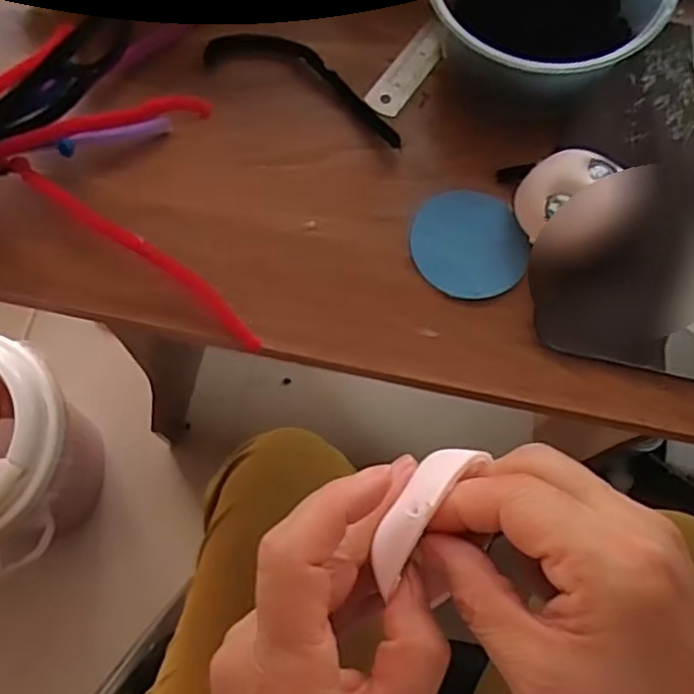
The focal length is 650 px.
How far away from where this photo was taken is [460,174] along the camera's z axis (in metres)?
0.333

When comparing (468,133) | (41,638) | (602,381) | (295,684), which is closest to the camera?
(295,684)

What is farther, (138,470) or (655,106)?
(138,470)

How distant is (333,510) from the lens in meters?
0.198

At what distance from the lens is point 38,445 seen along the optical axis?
27.40 inches

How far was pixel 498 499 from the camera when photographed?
20.6cm

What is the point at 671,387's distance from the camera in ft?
0.989

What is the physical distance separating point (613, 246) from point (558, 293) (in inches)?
1.36

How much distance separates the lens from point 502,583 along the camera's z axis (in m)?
0.210

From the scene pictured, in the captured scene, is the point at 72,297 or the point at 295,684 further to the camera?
the point at 72,297

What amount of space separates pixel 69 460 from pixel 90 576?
0.306 meters

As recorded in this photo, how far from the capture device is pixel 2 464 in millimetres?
673

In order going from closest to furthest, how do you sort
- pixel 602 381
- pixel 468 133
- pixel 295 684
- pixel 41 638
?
pixel 295 684 < pixel 602 381 < pixel 468 133 < pixel 41 638

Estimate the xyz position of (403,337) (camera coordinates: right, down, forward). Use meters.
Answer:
(0.026, -0.005, 0.306)

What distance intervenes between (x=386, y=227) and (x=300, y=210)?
43mm

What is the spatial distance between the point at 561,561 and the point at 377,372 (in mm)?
133

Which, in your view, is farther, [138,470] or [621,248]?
[138,470]

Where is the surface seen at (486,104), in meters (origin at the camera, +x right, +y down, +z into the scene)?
(0.075, -0.130, 0.348)

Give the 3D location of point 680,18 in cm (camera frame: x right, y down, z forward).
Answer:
(18.8, -18.5, 36.5)

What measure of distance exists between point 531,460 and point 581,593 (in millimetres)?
50

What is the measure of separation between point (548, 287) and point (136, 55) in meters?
0.248

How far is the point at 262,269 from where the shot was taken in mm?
308

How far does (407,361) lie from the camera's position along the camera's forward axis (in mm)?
302
